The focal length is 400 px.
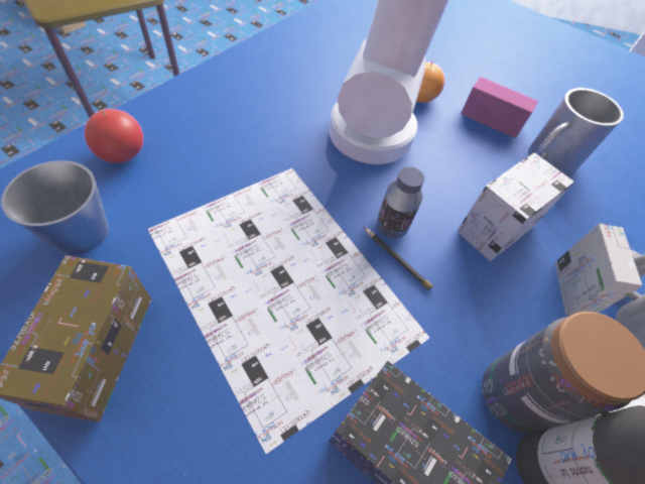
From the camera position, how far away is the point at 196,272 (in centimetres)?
46.6

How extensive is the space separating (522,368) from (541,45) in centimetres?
75.1

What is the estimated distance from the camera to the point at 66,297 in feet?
1.173

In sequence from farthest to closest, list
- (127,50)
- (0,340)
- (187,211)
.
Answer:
(127,50), (187,211), (0,340)

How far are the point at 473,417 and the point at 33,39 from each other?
2537mm

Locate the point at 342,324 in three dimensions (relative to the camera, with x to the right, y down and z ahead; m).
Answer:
(0.022, 0.093, 0.446)

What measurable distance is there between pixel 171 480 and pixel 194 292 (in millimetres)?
184

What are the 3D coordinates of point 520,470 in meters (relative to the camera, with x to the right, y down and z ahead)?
(0.188, 0.217, 0.376)

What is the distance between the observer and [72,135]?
1.865ft

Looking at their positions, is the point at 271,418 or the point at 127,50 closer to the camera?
the point at 271,418

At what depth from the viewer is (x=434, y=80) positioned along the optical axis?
0.632 meters

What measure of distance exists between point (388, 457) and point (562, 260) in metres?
0.344

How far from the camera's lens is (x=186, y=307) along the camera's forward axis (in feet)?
1.450

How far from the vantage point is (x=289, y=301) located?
17.94 inches

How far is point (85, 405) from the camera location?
1.120 ft

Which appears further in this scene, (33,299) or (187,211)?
(187,211)

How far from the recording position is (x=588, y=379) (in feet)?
0.945
